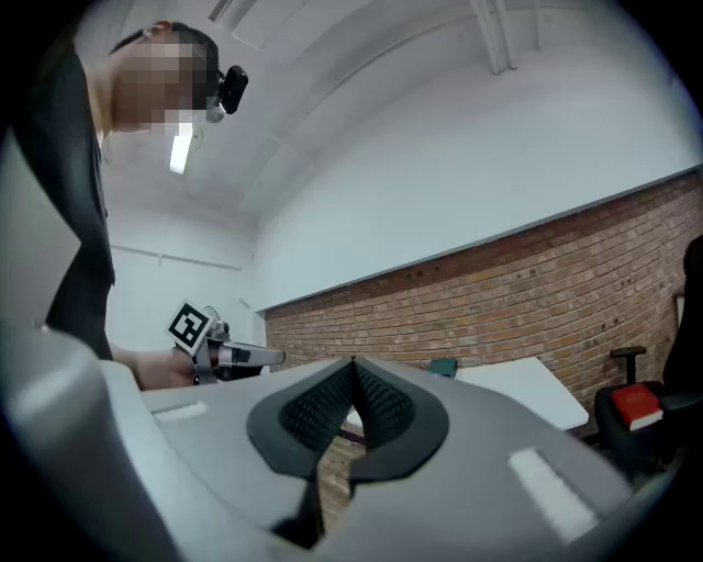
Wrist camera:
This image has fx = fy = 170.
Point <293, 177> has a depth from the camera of 2.1 meters.
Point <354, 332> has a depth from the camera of 1.3 meters.
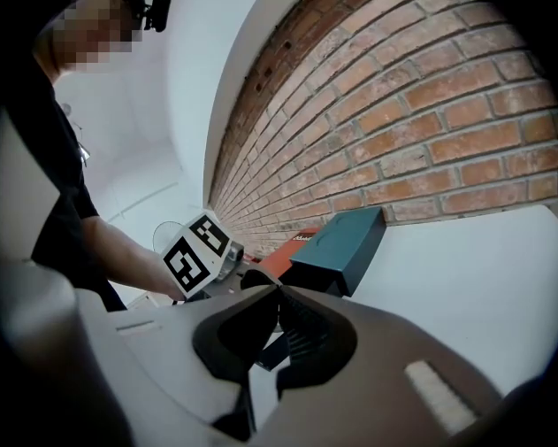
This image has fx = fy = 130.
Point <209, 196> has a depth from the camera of 1.9 meters.
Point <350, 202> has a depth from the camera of 0.4 meters.
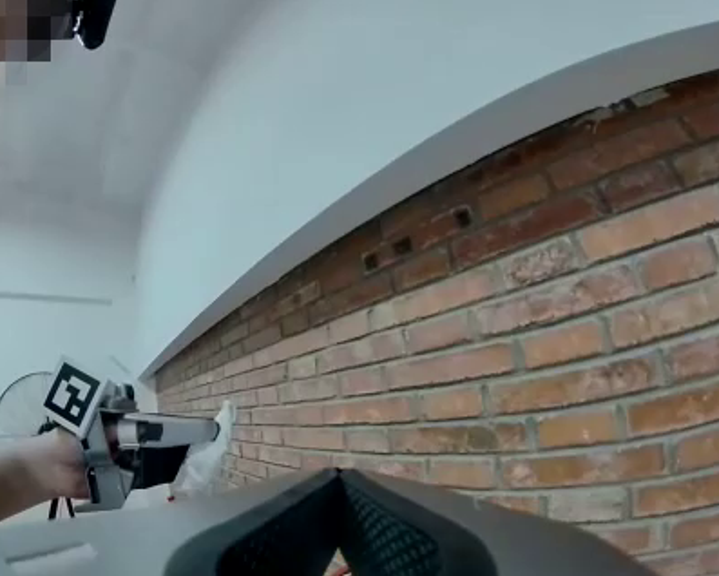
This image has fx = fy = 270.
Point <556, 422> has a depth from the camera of 0.3 meters.
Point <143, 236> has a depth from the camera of 2.0 meters.
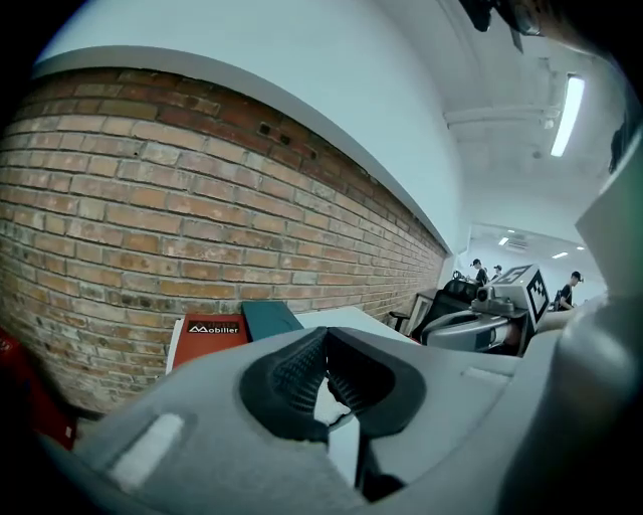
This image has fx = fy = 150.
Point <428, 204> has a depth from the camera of 0.9 meters.
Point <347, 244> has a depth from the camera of 0.7 meters.
